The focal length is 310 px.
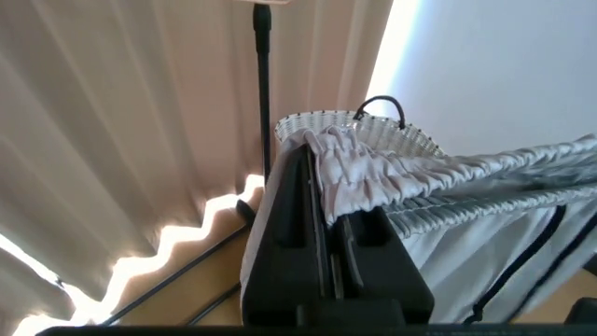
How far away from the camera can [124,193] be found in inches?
32.21

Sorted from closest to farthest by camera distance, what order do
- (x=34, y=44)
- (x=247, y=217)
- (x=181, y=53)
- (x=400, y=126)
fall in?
1. (x=34, y=44)
2. (x=181, y=53)
3. (x=400, y=126)
4. (x=247, y=217)

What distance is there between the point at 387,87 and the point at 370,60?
0.170m

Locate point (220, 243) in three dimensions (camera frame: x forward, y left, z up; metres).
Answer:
(1.104, 0.267, -0.280)

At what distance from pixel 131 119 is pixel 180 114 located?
4.92 inches

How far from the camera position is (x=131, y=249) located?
3.164 feet

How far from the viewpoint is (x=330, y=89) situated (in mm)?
1218

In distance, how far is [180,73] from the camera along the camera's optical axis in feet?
2.435

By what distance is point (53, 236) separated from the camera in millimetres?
739

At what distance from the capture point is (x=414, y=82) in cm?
131.7

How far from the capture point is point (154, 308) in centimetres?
95.1

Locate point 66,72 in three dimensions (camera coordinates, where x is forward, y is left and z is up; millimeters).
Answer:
(575, 429, 175)

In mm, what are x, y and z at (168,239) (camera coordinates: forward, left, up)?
(1070, 442, -259)

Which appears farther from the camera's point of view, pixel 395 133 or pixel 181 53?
pixel 395 133

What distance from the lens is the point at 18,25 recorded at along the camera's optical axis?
0.486 m

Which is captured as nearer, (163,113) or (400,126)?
(163,113)

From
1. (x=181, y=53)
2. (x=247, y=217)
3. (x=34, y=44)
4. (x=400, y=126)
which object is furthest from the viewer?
(x=247, y=217)

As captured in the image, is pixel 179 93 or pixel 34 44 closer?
pixel 34 44

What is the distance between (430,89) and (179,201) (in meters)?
1.083

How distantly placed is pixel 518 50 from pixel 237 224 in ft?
3.759

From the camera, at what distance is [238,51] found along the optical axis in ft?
2.666

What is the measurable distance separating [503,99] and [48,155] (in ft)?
4.523

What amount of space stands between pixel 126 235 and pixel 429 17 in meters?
1.286
